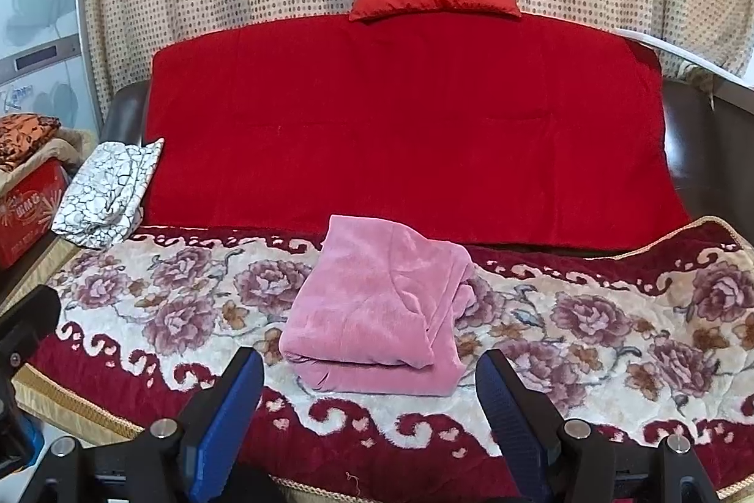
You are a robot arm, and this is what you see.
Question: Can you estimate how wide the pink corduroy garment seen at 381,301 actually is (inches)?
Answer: 7.9 inches

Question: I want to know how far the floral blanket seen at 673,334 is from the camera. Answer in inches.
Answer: 17.8 inches

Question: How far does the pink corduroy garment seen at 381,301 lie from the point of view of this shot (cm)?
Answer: 43.3 centimetres

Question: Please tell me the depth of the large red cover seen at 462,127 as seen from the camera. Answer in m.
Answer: 0.732 metres

